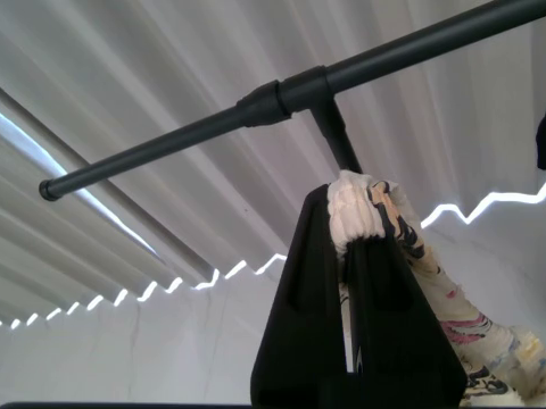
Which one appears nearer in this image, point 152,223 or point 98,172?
point 98,172

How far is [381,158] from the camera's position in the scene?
1.14 m

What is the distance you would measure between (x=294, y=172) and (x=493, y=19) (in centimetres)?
96.4

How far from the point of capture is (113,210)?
1.47 metres

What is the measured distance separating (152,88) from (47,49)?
262 millimetres

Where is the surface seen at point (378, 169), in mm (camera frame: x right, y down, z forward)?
(345, -113, 1187)

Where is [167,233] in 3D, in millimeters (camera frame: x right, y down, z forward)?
(-430, 120, 1565)

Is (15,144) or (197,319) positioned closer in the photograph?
(15,144)

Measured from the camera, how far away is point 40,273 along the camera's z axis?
74.34 inches

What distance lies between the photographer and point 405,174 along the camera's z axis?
3.852ft

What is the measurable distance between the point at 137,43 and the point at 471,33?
88.8 centimetres

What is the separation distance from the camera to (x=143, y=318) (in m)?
1.83

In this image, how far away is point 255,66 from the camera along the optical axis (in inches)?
37.24

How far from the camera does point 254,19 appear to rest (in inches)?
33.88

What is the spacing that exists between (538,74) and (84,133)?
50.63 inches

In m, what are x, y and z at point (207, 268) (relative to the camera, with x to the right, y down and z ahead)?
(-0.299, 0.299, 1.745)

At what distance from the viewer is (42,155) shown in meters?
1.29

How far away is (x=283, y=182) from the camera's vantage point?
125.2 centimetres

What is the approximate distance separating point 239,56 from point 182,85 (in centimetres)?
19.3

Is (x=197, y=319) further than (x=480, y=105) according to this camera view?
Yes

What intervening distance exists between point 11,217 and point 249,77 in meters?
1.23

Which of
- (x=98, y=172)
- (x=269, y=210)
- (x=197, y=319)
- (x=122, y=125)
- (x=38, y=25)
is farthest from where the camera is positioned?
(x=197, y=319)

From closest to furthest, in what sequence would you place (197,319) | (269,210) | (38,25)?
(38,25) → (269,210) → (197,319)
